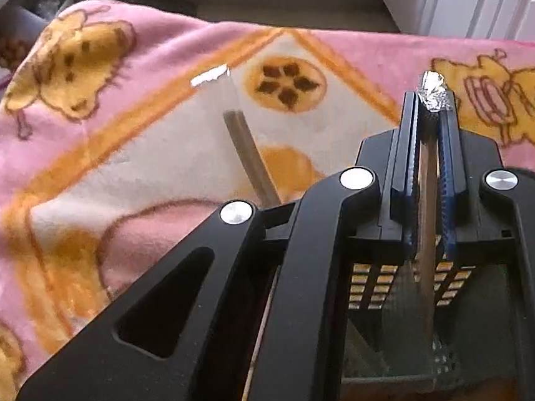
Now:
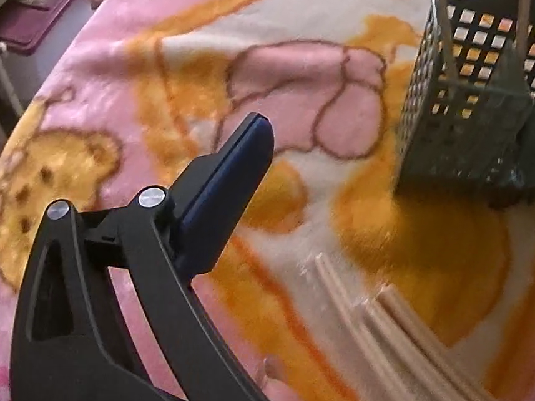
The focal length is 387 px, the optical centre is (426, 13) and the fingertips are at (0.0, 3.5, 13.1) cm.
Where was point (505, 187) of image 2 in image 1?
[433, 392]
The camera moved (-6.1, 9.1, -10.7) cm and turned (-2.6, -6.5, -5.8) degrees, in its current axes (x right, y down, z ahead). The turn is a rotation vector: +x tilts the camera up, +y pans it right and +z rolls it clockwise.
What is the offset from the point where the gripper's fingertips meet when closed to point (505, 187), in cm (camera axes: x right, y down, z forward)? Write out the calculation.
Match in image 1: (433, 392)
Lens distortion: too large to triangulate
Depth ~ 26.4 cm
Right of the camera ~ 5.9 cm
Down from the camera ~ 13.0 cm
From the fingertips = (right, down, depth) - fingertips = (5.9, 13.0, 26.4) - (0.0, 3.5, 13.1) = (5.9, 9.5, 13.3) cm
If I closed now, would that point be between the fingertips? no
